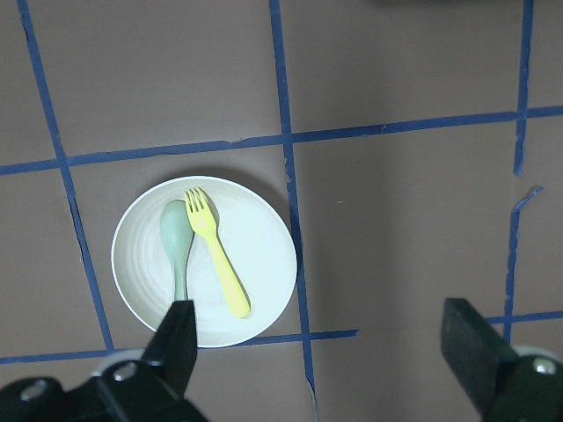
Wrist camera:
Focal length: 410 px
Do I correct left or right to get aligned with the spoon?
Left.
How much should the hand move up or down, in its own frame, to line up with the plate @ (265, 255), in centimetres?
7.5 cm down.
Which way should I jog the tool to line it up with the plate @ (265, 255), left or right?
Left.
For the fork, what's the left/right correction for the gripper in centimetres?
9.6 cm to the left.
